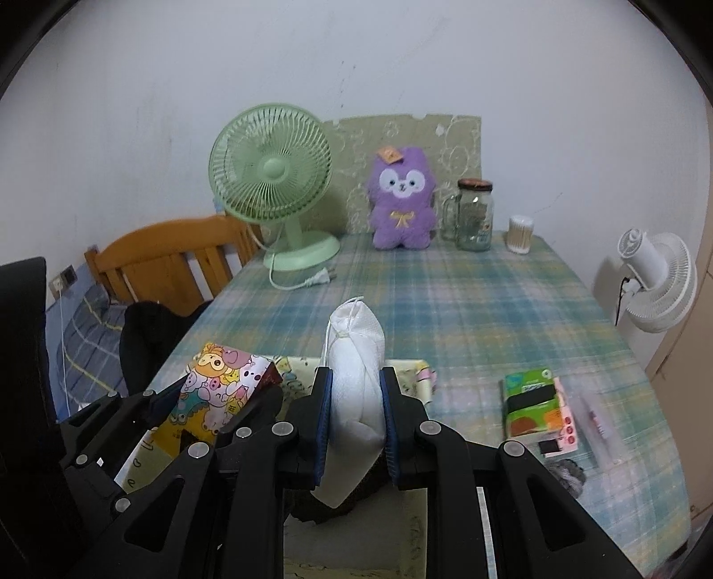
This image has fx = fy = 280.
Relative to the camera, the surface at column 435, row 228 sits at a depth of 581 mm.
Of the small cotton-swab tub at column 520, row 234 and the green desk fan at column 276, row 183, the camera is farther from the small cotton-swab tub.
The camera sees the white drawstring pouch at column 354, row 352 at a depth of 120 mm.
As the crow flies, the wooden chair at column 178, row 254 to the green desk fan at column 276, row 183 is 536 mm.
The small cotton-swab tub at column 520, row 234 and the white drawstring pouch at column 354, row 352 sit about 517 mm from each other.
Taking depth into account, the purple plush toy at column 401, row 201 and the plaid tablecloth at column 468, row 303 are 244 mm apart.
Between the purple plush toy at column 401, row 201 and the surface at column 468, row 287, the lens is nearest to the surface at column 468, row 287.
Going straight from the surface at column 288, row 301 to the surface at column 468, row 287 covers 295 mm.
